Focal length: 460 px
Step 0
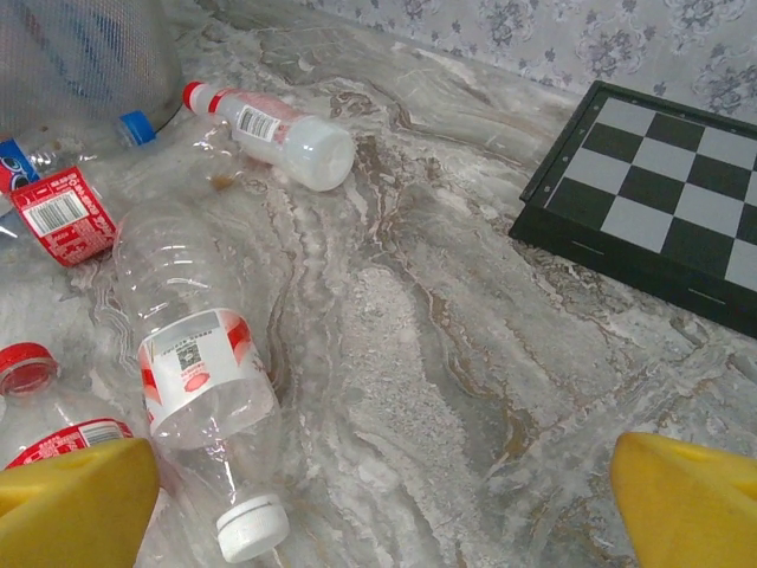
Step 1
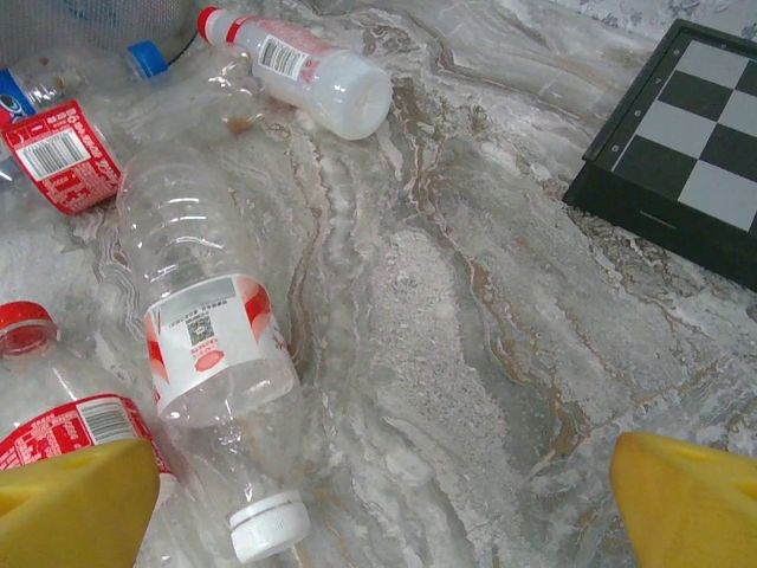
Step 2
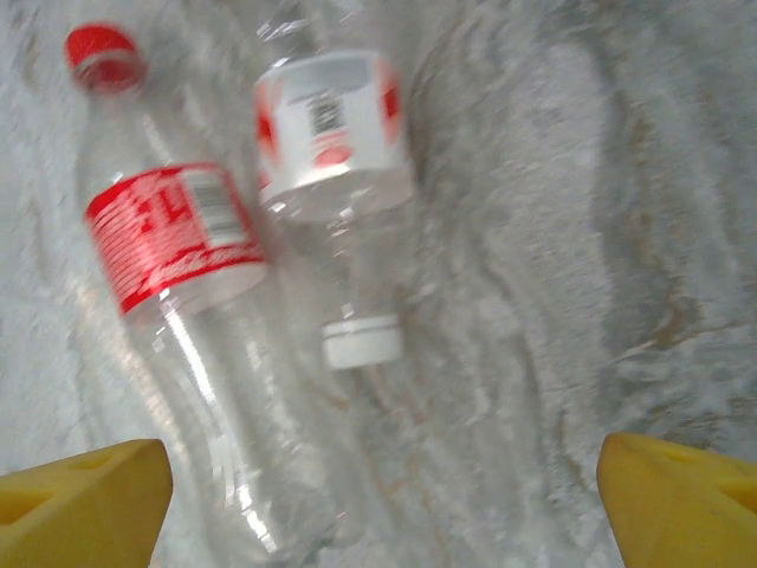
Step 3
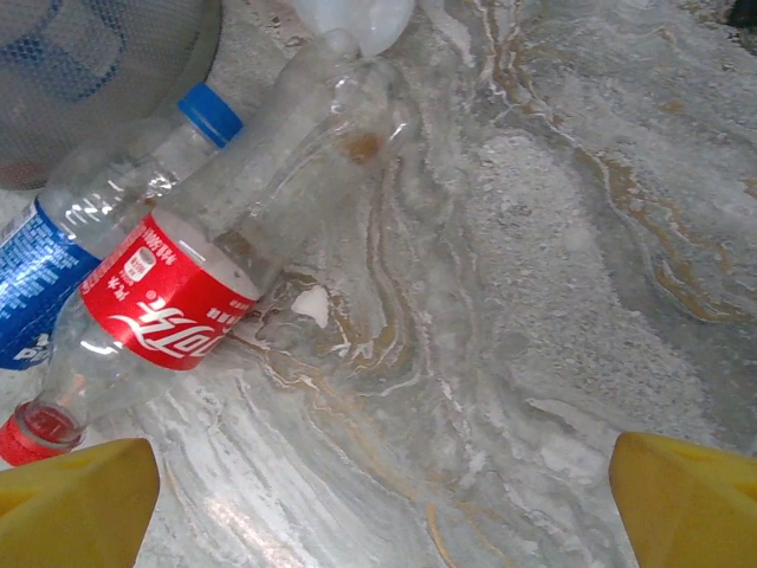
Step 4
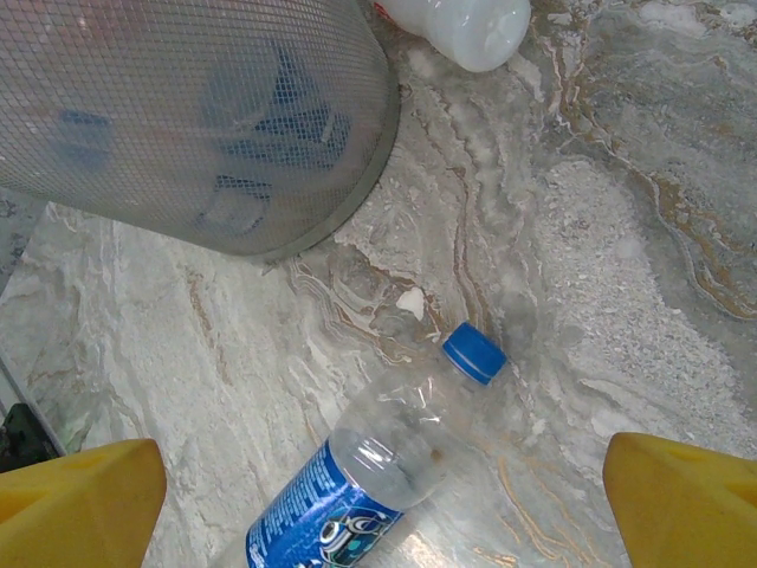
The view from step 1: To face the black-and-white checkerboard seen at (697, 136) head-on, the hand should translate 0.204 m to the right and 0.033 m up.
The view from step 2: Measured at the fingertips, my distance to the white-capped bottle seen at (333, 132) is 0.125 m.
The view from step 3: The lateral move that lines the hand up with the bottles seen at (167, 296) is 0.087 m to the left.
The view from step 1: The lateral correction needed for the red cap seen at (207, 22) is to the left.
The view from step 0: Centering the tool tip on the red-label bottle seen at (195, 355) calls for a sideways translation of 0.097 m to the left.
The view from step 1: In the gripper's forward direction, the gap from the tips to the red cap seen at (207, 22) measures 0.376 m.
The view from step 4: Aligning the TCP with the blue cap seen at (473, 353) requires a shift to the right.
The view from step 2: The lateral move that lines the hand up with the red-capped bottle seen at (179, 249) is 0.075 m to the left.
